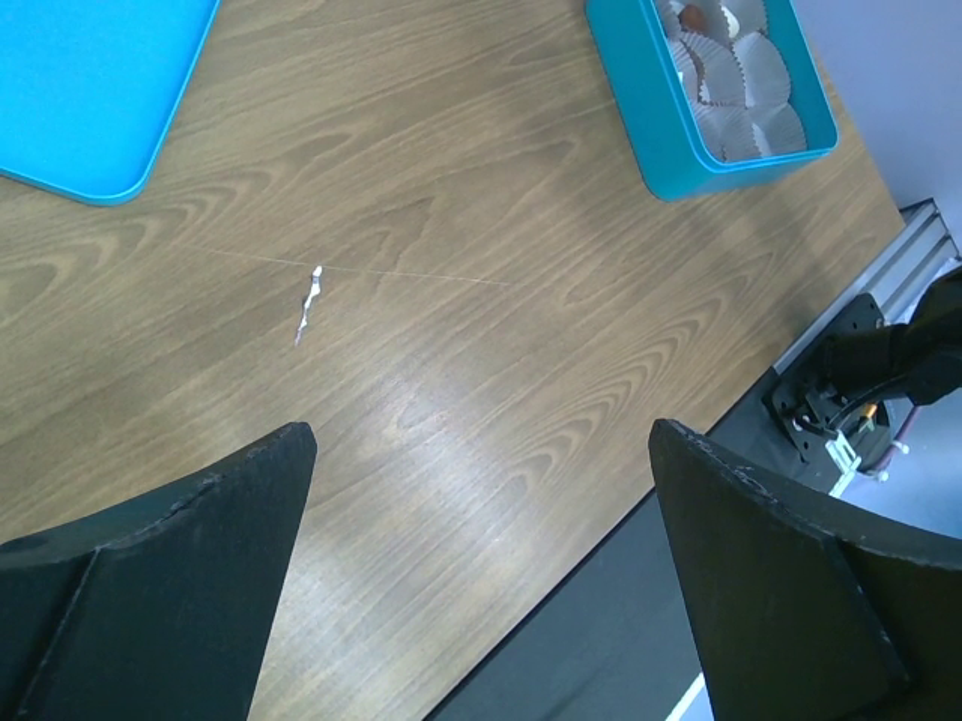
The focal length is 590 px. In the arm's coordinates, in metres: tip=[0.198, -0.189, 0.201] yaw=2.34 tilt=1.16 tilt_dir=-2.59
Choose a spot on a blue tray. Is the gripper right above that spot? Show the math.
Blue tray: at (95, 71)
Going straight down, the gripper lands at: (328, 469)
Error right in the picture ≈ -0.130 m
Error up in the picture ≈ 0.199 m
Picture right, in the arm's axes = (cos(yaw), sin(yaw)) = (cos(2.34), sin(2.34)) = (-0.696, 0.718)
Picture up, in the arm's axes = (-sin(yaw), cos(yaw)) = (-0.718, -0.696)
Move = error right × picture right + error up × picture up = -0.130 × (-0.696, 0.718) + 0.199 × (-0.718, -0.696) = (-0.052, -0.232) m
Target = tip + move = (0.198, -0.189) + (-0.052, -0.232) = (0.146, -0.421) m
Length of the move = √((-0.052)² + (-0.232)²) = 0.238 m
Lined up (within 0.02 m)? 0.238 ≥ 0.02, so no
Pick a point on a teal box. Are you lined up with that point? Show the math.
Teal box: at (680, 168)
Going straight down, the gripper lands at: (328, 469)
Error right in the picture ≈ 0.238 m
Error up in the picture ≈ 0.221 m
Picture right, in the arm's axes = (cos(yaw), sin(yaw)) = (cos(2.34), sin(2.34)) = (-0.696, 0.718)
Picture up, in the arm's axes = (-sin(yaw), cos(yaw)) = (-0.718, -0.696)
Move = error right × picture right + error up × picture up = 0.238 × (-0.696, 0.718) + 0.221 × (-0.718, -0.696) = (-0.324, 0.017) m
Target = tip + move = (0.198, -0.189) + (-0.324, 0.017) = (-0.126, -0.172) m
Length of the move = √((-0.324)² + 0.017²) = 0.324 m
Lined up (within 0.02 m)? 0.324 ≥ 0.02, so no
